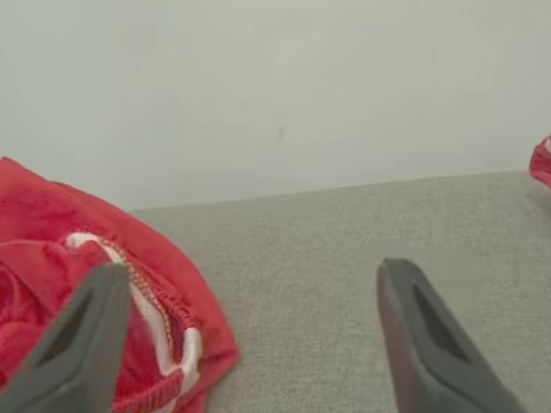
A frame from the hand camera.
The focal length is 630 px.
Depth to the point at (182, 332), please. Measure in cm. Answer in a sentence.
The distance from the camera to the point at (182, 332) is 24.5 centimeters.
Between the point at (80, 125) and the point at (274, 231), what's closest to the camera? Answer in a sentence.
Measured from the camera, the closer of the point at (80, 125) and the point at (274, 231) is the point at (274, 231).
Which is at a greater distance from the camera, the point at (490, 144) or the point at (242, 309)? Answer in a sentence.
Between the point at (490, 144) and the point at (242, 309), the object deeper in the scene is the point at (490, 144).
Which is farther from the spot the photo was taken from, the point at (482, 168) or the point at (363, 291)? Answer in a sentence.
Depth comparison of the point at (482, 168) and the point at (363, 291): the farther is the point at (482, 168).
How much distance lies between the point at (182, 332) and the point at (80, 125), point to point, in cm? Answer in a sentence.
Measured in 3D, the distance from the point at (182, 332) to the point at (80, 125) is 44.2 centimeters.
